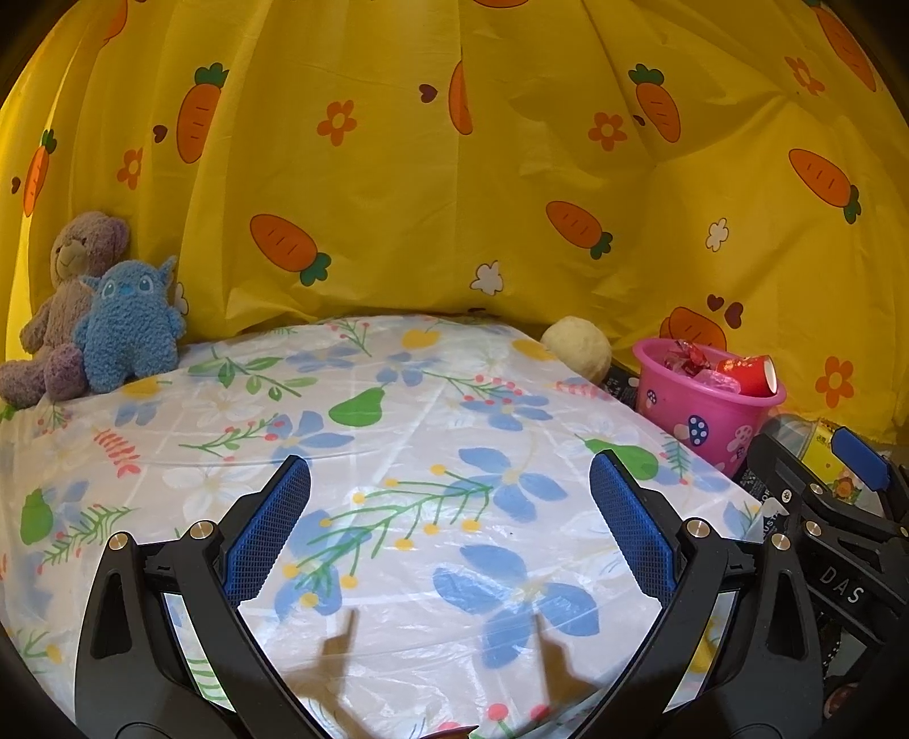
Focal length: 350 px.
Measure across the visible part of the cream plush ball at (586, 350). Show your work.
Real size ≈ 12.9 cm
Edges: (554, 323), (608, 368)
Size in pixels = √((608 - 554)² + (368 - 323)²) = 70 px
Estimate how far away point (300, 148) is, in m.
0.46
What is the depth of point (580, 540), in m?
0.22
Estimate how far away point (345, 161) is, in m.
0.47
